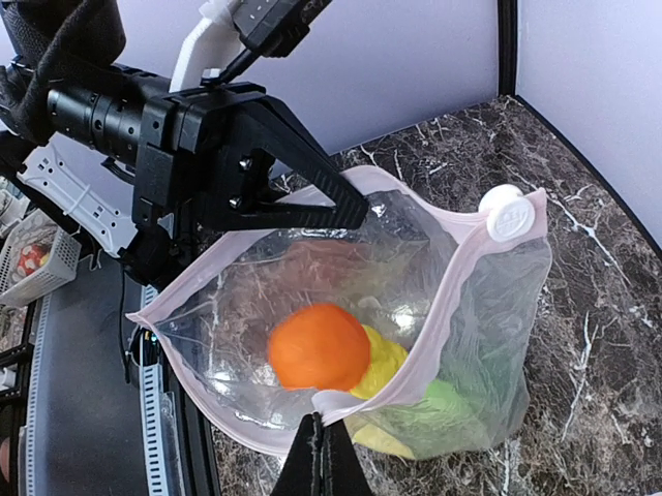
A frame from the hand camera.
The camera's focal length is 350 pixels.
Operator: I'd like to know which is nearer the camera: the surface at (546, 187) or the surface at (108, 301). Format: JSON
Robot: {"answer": "surface at (546, 187)"}
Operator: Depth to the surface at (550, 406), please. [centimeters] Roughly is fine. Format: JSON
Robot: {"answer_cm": 33}
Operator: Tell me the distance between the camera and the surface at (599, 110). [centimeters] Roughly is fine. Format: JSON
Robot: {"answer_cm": 43}
